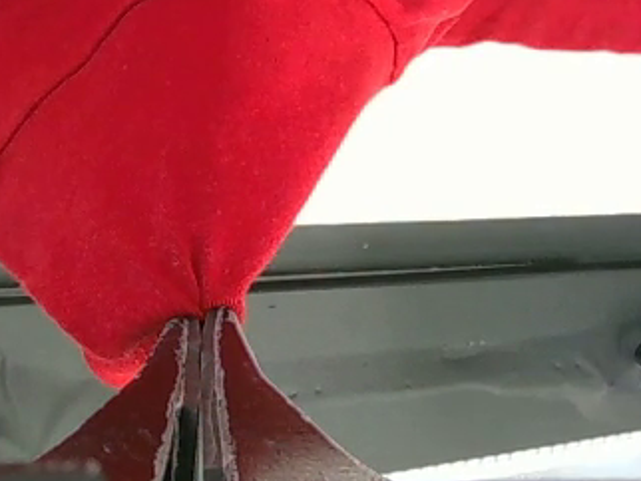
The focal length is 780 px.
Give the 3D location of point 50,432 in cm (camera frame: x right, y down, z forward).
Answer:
(-12.6, 9.0, 35.2)

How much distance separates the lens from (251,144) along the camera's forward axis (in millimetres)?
211

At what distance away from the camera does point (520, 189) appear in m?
0.45

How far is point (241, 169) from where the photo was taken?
0.20 metres

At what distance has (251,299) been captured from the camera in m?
0.39

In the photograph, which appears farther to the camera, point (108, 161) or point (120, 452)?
point (108, 161)

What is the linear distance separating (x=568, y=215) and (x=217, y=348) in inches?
15.44

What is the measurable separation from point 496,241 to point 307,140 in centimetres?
25.4

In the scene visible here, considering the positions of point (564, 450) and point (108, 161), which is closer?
point (108, 161)

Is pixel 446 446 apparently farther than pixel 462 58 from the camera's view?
Yes

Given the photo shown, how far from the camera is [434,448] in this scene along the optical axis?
46.3cm

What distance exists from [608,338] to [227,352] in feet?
1.44

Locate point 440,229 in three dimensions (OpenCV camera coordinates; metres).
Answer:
(0.063, -0.006, 0.435)

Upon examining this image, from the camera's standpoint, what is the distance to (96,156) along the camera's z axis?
0.21m

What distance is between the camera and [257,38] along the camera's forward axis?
237mm

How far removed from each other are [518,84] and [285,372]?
0.643ft

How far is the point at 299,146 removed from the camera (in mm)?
221
